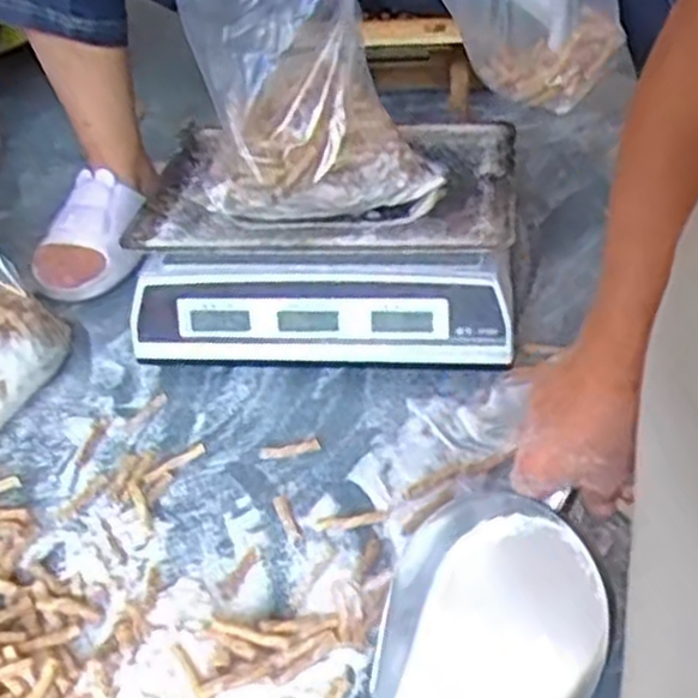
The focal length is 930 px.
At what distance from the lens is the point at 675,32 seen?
1.259 feet

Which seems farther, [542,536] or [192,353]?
[192,353]

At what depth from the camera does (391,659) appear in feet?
1.888

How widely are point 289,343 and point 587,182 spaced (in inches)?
17.18

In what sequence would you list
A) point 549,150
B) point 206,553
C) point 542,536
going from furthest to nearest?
point 549,150
point 206,553
point 542,536

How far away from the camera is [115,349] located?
92.1cm

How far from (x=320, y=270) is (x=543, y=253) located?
0.291 m

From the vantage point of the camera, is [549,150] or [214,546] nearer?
[214,546]

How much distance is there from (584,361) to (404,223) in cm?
37.2

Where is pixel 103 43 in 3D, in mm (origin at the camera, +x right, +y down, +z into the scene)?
(-252, -314, 971)

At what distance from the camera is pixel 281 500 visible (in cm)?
73.0

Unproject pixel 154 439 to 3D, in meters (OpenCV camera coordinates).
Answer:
(-0.168, 0.078, 0.812)

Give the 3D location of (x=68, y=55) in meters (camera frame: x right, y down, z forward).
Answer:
(-0.293, -0.307, 0.990)

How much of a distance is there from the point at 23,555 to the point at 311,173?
374 millimetres

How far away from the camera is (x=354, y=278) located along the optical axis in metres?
0.798

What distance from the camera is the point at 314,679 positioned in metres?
0.603

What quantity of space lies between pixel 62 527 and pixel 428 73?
792 mm

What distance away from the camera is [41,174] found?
123.0cm

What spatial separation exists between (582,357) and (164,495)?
1.316 ft

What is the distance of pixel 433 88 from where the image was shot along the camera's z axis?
49.76 inches

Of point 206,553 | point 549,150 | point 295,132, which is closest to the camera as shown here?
point 206,553

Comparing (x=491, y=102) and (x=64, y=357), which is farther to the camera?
(x=491, y=102)

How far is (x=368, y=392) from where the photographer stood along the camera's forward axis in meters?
0.837
